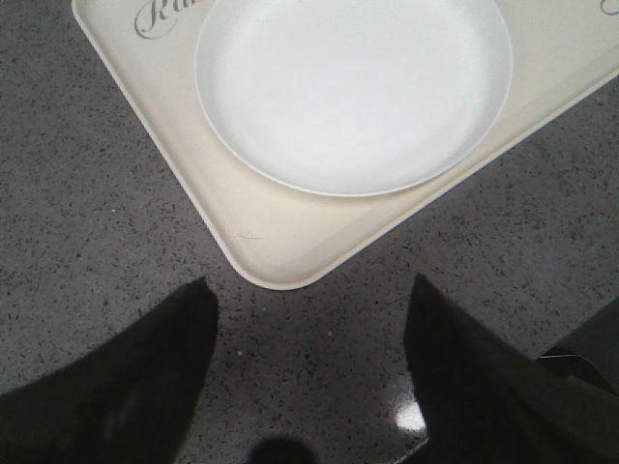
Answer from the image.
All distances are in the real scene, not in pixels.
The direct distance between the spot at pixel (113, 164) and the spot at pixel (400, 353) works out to 19.6 cm.
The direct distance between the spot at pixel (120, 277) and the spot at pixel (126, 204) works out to 4.3 cm.
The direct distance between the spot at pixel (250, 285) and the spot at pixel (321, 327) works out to 4.3 cm.
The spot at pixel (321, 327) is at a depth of 24.2 cm.
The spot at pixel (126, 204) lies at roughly 27.5 cm from the camera.
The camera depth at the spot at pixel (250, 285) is 25.2 cm.
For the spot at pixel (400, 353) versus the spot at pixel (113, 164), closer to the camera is the spot at pixel (400, 353).
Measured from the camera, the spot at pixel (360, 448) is 22.2 cm away.
